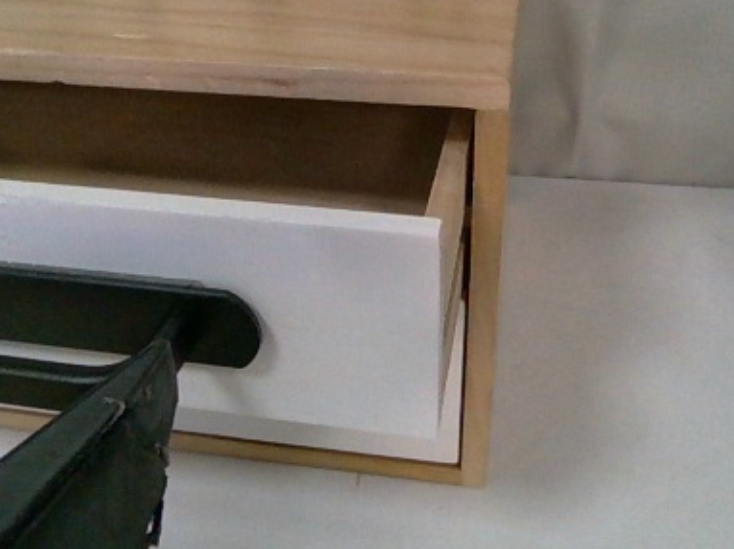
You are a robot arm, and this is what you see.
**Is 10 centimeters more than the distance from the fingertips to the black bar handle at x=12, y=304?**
No

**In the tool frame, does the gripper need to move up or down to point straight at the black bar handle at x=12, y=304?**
Down

